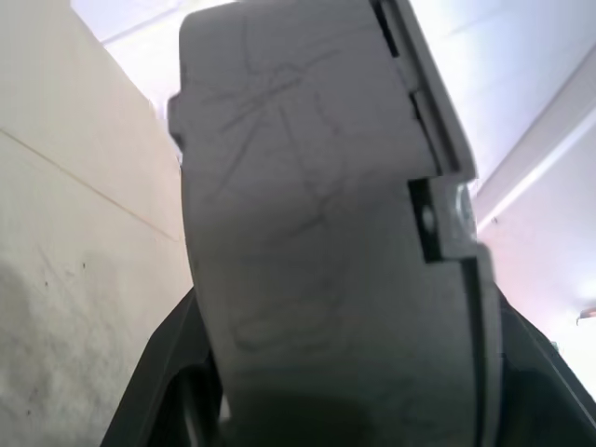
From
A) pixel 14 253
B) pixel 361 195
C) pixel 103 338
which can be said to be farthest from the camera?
pixel 103 338

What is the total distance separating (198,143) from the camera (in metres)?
0.063

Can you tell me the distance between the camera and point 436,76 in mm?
61

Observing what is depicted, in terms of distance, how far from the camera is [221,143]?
0.205 feet

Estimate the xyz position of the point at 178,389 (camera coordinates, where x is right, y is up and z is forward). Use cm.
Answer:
(-2.1, -2.9, 6.4)

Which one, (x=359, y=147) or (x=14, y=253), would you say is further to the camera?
(x=14, y=253)

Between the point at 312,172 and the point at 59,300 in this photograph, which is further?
the point at 59,300

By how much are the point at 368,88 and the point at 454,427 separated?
6.0 cm

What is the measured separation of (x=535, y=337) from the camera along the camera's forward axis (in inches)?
2.70

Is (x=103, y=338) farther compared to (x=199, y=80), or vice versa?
(x=103, y=338)

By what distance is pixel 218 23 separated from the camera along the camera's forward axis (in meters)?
0.070

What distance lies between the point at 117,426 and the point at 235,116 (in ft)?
0.180

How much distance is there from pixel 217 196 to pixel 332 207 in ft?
0.063

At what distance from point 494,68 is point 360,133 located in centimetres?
96.0

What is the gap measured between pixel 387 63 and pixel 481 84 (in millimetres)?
963

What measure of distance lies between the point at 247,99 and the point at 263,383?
0.049 metres

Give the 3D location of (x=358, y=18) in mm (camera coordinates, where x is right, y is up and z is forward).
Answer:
(11, 38, 66)

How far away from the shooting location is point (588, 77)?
34.59 inches

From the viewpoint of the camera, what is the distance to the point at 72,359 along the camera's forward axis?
215 mm

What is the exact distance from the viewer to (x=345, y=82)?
6.3 centimetres

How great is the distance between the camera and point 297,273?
0.196ft

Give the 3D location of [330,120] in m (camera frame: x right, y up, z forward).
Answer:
(0.005, 0.018, 0.062)

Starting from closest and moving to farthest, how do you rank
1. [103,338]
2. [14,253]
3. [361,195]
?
[361,195]
[14,253]
[103,338]
